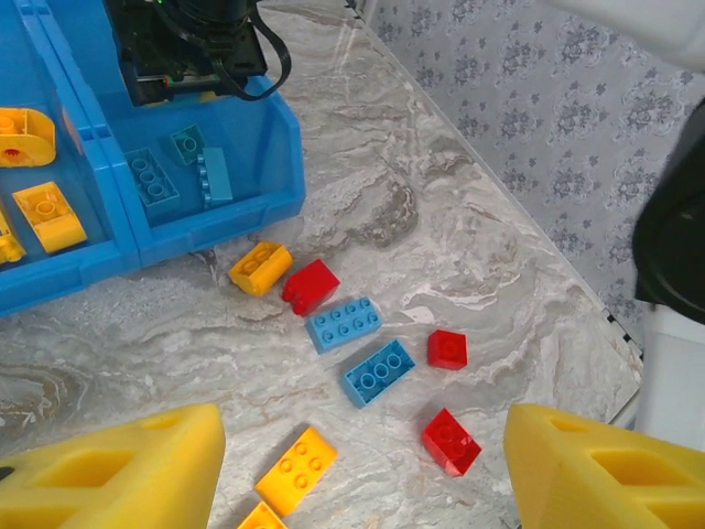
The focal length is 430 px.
Question: Would you say the orange-yellow plate at pixel (x=295, y=471) is behind the red wedge at pixel (x=311, y=285), depth-wise, from the camera's view? True or false?
Answer: false

Question: Would you say the spot at pixel (x=538, y=39) is behind the spot at pixel (x=321, y=310), depth-wise, from the camera's view? True or false?
Answer: true

Question: Would you say the yellow brick at pixel (x=260, y=268) is behind the spot at pixel (x=382, y=95), depth-wise, from the camera's view? True or false?
Answer: false

Question: Would you say the spot at pixel (x=248, y=240) is behind the spot at pixel (x=648, y=42), depth-wise, from the camera's view? True or false?
Answer: true

Question: Would you say the spot at pixel (x=301, y=452) is behind the spot at pixel (x=403, y=225), depth-wise, from the camera's view? True or false?
Answer: false

Question: Give the 3D distance separating the red wedge at pixel (x=311, y=285) and the orange-yellow plate at pixel (x=295, y=471).
Answer: about 152 millimetres

